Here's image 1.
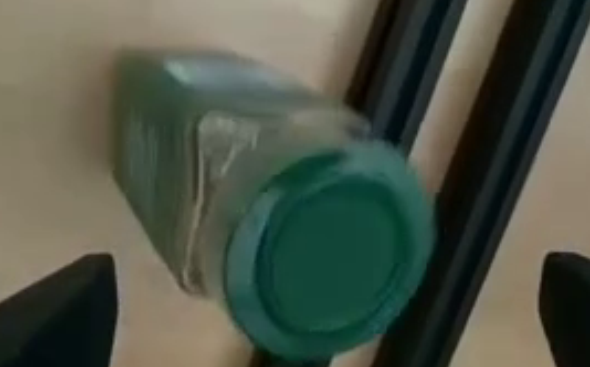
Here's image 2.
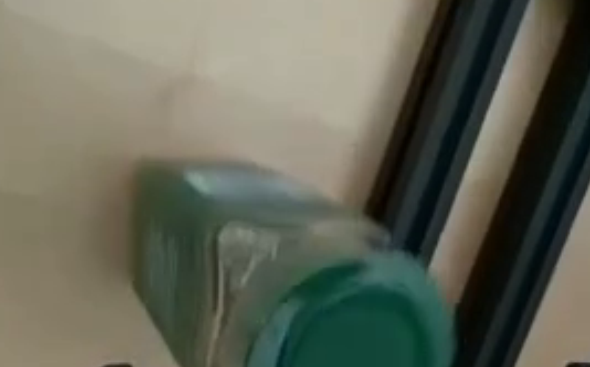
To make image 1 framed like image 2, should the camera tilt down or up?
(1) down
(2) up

(2)

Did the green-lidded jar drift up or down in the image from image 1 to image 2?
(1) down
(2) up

(1)

